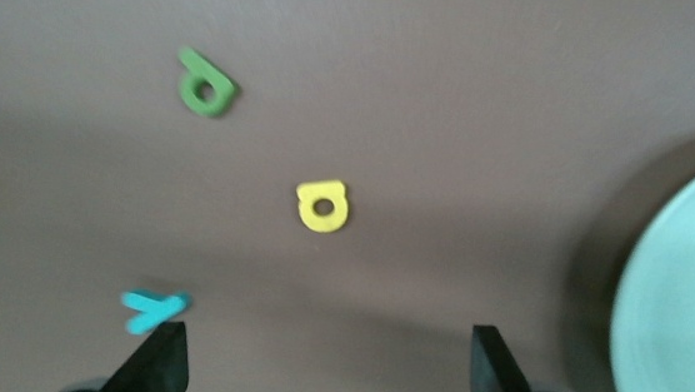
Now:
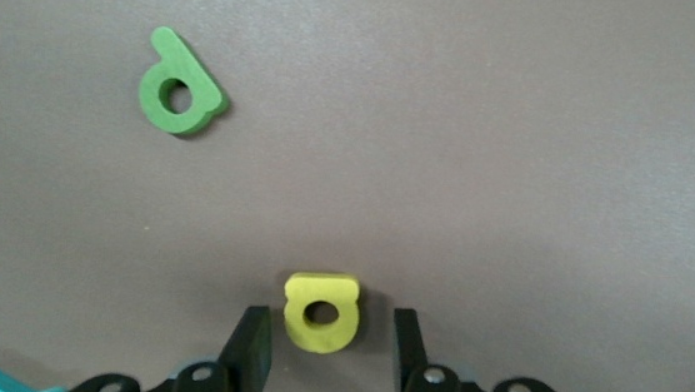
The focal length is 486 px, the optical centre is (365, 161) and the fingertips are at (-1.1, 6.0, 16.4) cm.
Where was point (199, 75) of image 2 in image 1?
[214, 73]
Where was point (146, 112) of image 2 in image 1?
[185, 103]
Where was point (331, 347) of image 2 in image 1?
[333, 227]
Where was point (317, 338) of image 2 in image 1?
[323, 223]
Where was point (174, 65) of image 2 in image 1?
[197, 70]
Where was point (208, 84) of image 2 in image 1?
[221, 78]
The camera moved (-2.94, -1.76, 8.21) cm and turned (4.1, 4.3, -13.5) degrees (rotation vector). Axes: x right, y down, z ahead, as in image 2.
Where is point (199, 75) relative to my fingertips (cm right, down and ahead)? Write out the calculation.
In image 1: (214, 73)
Lens distortion: small
Corrected for the turn = (214, 73) rotated by (-4.1, -4.3, 13.5) degrees = (197, 69)
Parallax in y = 69 − 75 = -6 px, too small to triangulate
Estimated depth ≈ 15.5 cm
Right of the camera = (x − centre x) × depth / focal length = (199 − 365) × 15.5 / 486 = -5.3 cm
Down from the camera = (y − centre y) × depth / focal length = (75 − 161) × 15.5 / 486 = -2.7 cm
From the fingertips = (right, down, depth) − fingertips = (-5.3, -2.7, 15.5) − (-1.1, 6.0, 16.4) = (-4.2, -8.7, -0.9) cm
Between the fingers? no
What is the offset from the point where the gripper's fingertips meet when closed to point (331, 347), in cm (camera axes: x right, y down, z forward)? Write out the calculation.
In image 1: (333, 227)
Lens distortion: small
Corrected for the turn = (333, 227) rotated by (-4.1, -4.3, 13.5) degrees = (277, 249)
Parallax in y = 249 − 347 = -98 px
Pixels from centre = 249 − 161 = 88 px
Depth = (focal length × move down − pixels from centre × move ahead) / parallax = (486 × (-1.76) − 88 × 8.21) / (-98) = (-855.36 − 722.48) / (-98) = -1577.84 / (-98) = 16.1 cm
Right of the camera = (x − centre x) × depth / focal length = (331 − 365) × 16.1 / 486 = -1.1 cm
Down from the camera = (y − centre y) × depth / focal length = (347 − 161) × 16.1 / 486 = 6.2 cm
From the fingertips = (right, down, depth) − fingertips = (-1.1, 6.2, 16.1) − (-1.1, 6.0, 16.4) = (0.0, 0.2, -0.3) cm
Between the fingers? yes
